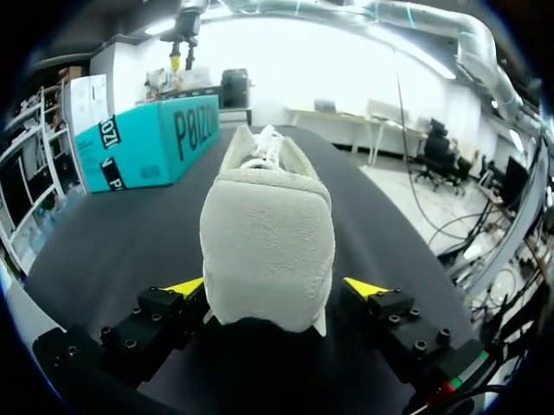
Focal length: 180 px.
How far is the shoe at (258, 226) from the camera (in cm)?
6.3
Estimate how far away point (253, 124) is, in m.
2.720
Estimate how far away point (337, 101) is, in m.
2.559
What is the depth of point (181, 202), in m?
0.252
